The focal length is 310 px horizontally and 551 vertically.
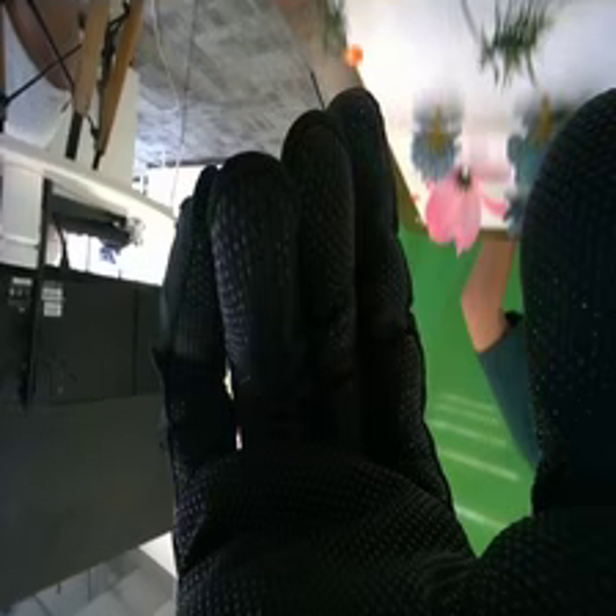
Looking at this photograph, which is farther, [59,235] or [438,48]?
[59,235]

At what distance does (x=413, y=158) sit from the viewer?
0.247m

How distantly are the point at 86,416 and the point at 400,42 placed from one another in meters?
0.701

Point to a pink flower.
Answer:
(452,210)

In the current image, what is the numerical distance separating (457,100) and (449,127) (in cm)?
2.6

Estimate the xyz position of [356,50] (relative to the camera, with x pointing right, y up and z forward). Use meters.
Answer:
(0.031, 0.098, 0.212)

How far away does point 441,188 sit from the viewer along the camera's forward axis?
30.2 centimetres

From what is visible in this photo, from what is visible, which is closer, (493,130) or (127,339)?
(493,130)

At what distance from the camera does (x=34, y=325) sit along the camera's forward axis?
55.3cm

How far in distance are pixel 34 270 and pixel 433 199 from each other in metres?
0.657

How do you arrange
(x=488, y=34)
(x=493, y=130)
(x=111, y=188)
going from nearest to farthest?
(x=488, y=34) → (x=493, y=130) → (x=111, y=188)

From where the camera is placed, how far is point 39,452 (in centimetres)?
56.6

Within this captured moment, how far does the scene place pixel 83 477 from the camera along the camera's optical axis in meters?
0.618

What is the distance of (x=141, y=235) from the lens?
2.397ft

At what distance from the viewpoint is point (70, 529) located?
0.598m

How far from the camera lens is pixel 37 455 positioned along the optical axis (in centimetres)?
56.2

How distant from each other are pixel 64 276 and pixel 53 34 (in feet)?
0.966

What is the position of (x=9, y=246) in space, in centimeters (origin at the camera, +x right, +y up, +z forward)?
(-46.1, 5.1, 47.2)
